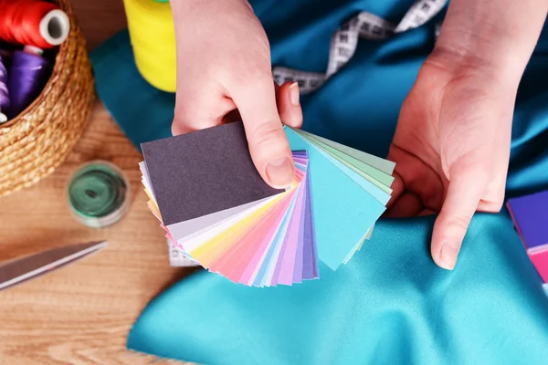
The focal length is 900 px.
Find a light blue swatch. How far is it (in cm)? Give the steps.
Position in the image: (335, 204)
Endpoints: (288, 128), (352, 250)
Size in pixels = √((352 - 288)² + (250 - 128)²) = 138 px
Real size ≈ 7.8 cm
Depth = focal length × real size / size in pixels = 900 × 7.8 / 138 = 50.9 cm
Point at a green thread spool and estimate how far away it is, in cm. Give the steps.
Position in the image: (99, 194)
Endpoints: (98, 227), (99, 161)
Size in pixels = √((99 - 98)² + (227 - 161)²) = 66 px
Real size ≈ 4.6 cm
Depth = focal length × real size / size in pixels = 900 × 4.6 / 66 = 62.7 cm
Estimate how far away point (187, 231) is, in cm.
48.6
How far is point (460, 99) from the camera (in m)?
0.556
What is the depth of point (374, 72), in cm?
63.5
